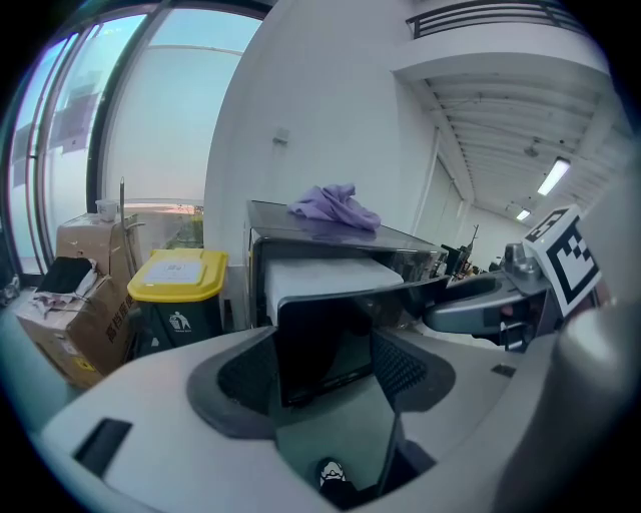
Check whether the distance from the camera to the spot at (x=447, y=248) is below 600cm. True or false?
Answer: True
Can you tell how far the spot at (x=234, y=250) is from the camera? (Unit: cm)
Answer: 81.7cm
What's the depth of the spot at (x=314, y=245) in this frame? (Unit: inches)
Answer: 6.6in
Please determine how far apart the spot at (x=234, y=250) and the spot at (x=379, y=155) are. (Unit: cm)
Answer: 136.5cm
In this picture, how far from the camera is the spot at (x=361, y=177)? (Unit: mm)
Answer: 1139mm
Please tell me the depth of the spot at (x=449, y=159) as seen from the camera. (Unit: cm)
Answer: 210.7cm
